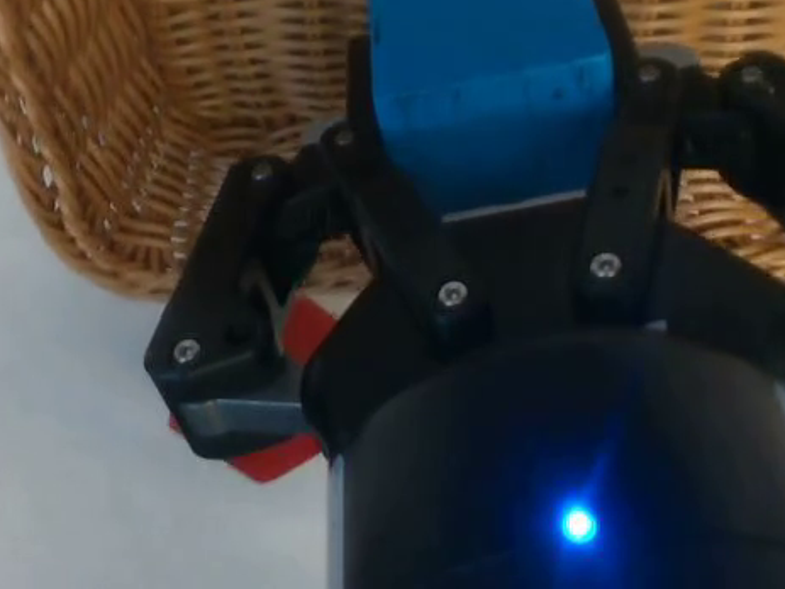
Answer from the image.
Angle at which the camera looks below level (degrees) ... 47 degrees
